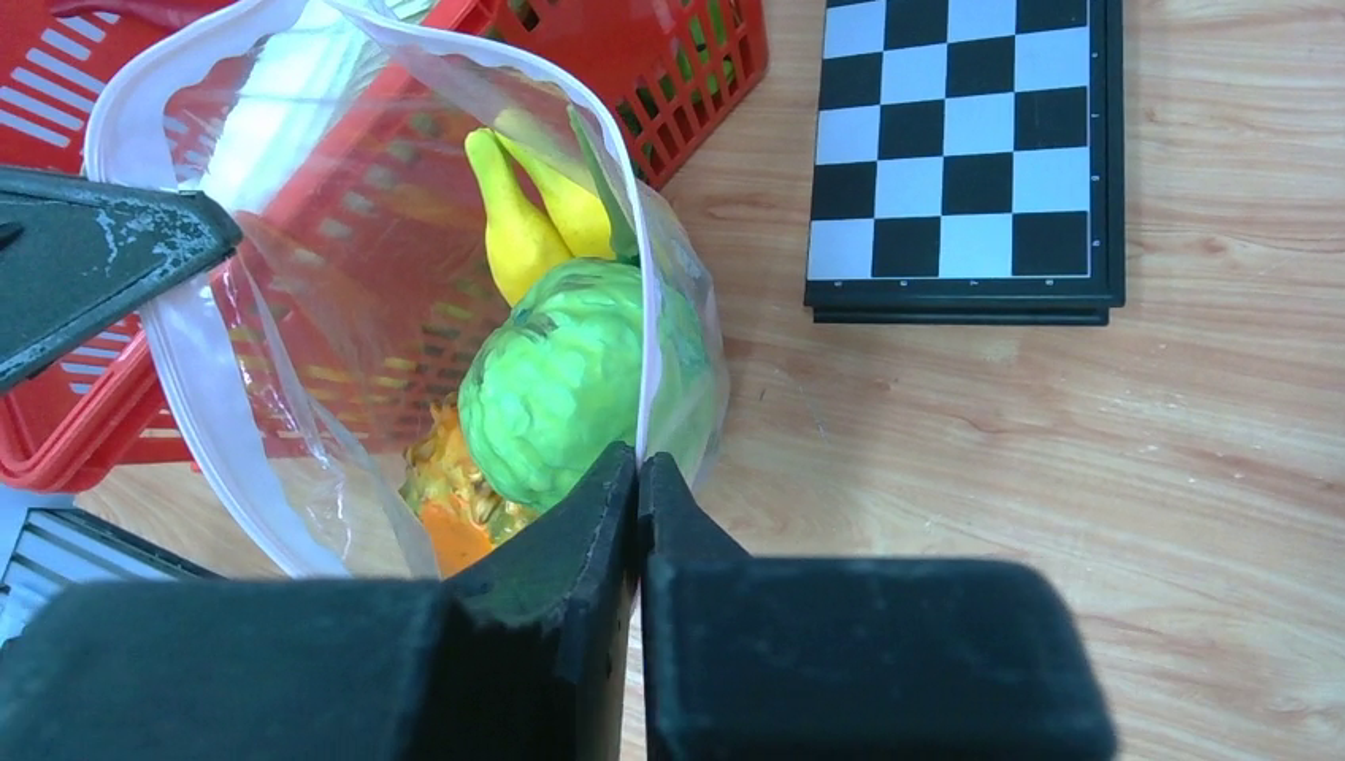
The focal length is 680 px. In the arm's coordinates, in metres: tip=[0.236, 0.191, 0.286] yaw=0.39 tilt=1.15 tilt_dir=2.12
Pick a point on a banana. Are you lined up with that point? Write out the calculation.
Banana: at (525, 244)
Spot straight below the gripper: (819, 514)
Gap right in the image ≈ -0.059 m
Gap up in the image ≈ 0.079 m
Image right, in the arm's axes = (cos(yaw), sin(yaw)) = (cos(0.39), sin(0.39)) = (0.925, 0.380)
Image up, in the arm's axes = (-sin(yaw), cos(yaw)) = (-0.380, 0.925)
Move = gap right · image right + gap up · image up = -0.059 · (0.925, 0.380) + 0.079 · (-0.380, 0.925) = (-0.085, 0.051) m
Target = tip + move = (0.236, 0.191) + (-0.085, 0.051) = (0.151, 0.242) m
Length of the move = √((-0.085)² + 0.051²) = 0.099 m
Lined up (within 0.02 m)? 0.099 ≥ 0.02, so no
